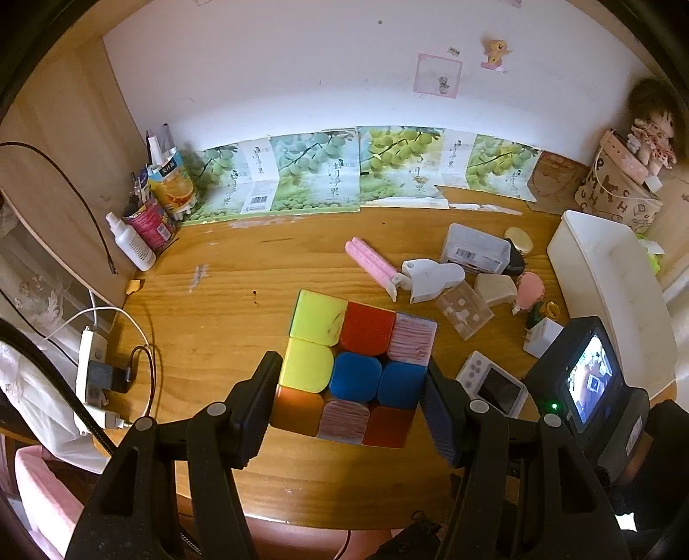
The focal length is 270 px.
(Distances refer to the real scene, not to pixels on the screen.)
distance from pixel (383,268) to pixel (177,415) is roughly 32.9cm
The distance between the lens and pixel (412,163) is 43.8cm.
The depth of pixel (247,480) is 22.2cm.
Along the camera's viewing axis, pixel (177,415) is 26.0cm out.
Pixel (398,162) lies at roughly 43.9cm from the camera.
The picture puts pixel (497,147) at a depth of 37.5cm.
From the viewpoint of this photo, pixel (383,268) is 32.8cm away.
